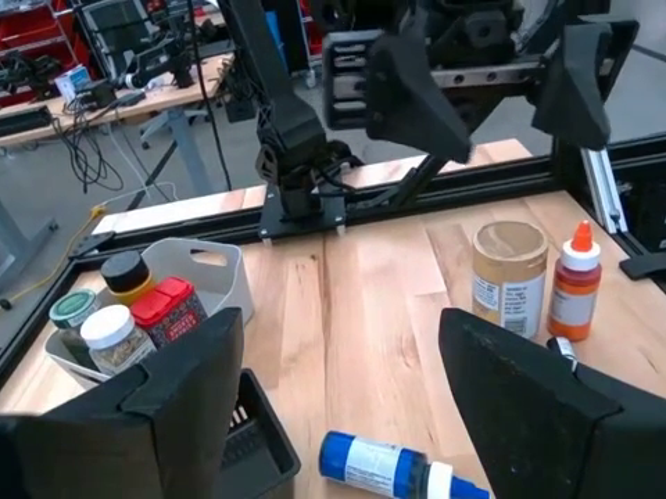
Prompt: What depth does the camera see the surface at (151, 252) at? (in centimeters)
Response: About 53.9 centimeters.

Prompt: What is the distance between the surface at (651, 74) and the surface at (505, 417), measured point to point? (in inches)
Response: The distance is about 152.3 inches.

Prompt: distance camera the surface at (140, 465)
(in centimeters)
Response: Close to 5.5 centimeters.

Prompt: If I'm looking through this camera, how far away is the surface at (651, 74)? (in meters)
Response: 3.114 meters, roughly.

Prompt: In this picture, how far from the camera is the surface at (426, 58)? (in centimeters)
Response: Close to 25.0 centimeters.

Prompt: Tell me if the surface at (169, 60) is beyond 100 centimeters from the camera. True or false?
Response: True.

